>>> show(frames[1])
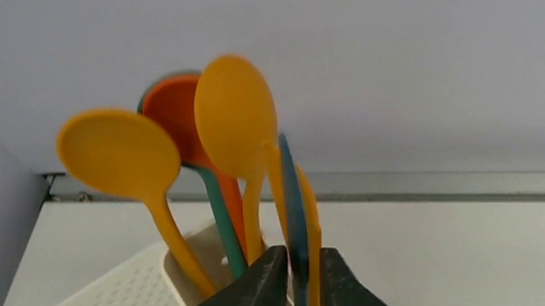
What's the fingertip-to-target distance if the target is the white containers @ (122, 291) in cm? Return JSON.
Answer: {"answer_cm": 14.5}
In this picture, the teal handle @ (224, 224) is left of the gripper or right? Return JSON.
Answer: {"answer": "left"}
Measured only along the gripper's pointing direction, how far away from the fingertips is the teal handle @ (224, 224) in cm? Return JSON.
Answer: {"answer_cm": 2.9}
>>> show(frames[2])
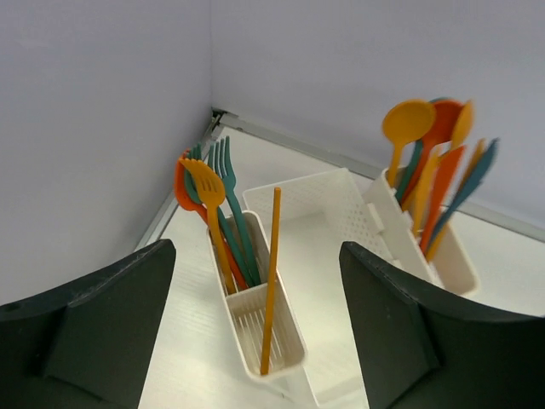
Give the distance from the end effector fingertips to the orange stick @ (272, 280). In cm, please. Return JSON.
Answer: {"answer_cm": 10.4}
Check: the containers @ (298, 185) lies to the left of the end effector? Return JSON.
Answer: {"answer": false}
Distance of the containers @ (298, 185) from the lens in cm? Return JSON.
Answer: {"answer_cm": 35.1}
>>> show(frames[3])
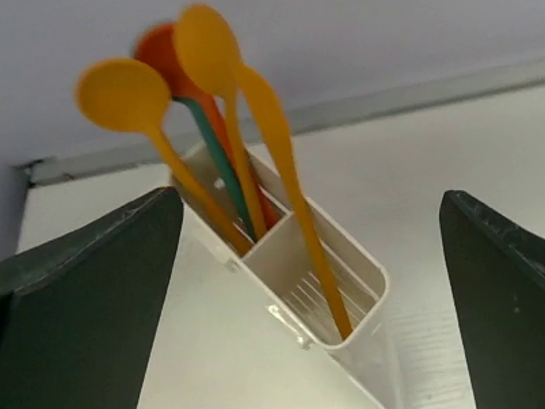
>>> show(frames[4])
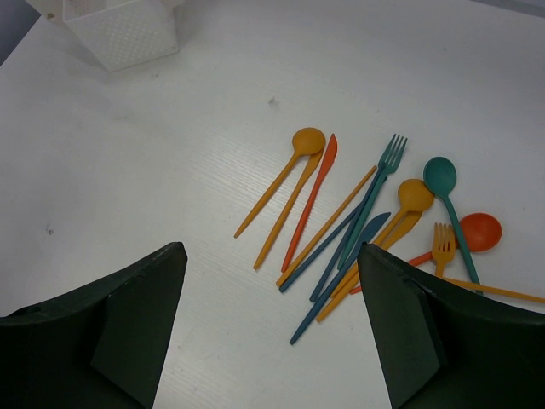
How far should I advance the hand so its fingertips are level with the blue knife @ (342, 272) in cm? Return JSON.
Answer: {"answer_cm": 10.8}
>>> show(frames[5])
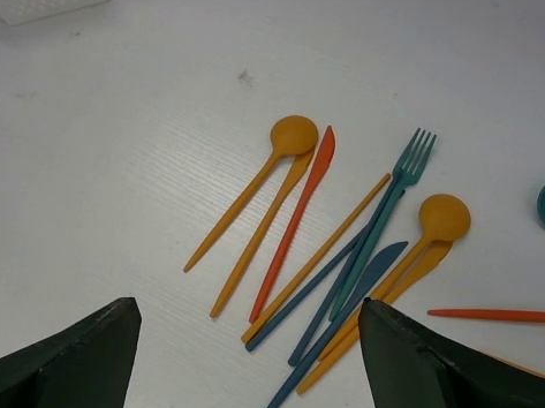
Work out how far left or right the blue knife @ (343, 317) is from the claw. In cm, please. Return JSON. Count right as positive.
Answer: {"right_cm": 7.6}
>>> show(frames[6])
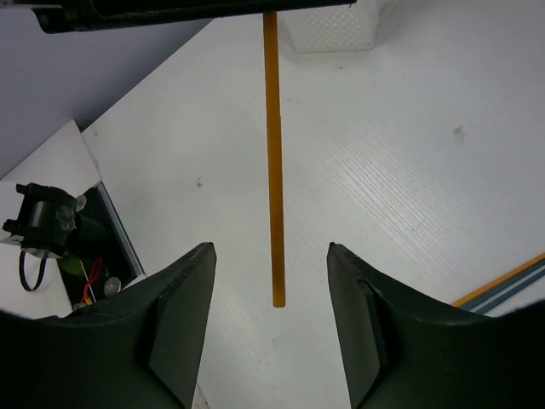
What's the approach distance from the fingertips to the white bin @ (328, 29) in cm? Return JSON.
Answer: {"answer_cm": 41.3}
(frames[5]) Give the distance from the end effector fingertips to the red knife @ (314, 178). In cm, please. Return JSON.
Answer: {"answer_cm": 26.6}
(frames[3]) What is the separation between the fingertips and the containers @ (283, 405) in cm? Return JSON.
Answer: {"answer_cm": 24.5}
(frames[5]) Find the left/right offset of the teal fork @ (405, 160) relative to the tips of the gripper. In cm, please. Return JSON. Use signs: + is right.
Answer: {"right_cm": 13.6}
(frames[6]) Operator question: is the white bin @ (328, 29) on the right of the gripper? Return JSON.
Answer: {"answer": true}
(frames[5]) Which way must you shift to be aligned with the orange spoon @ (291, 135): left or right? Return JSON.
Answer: {"answer": "right"}
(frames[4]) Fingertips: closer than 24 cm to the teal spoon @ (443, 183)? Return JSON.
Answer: {"answer": false}
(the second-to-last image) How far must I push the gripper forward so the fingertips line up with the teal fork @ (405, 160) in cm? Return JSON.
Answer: {"answer_cm": 22.9}
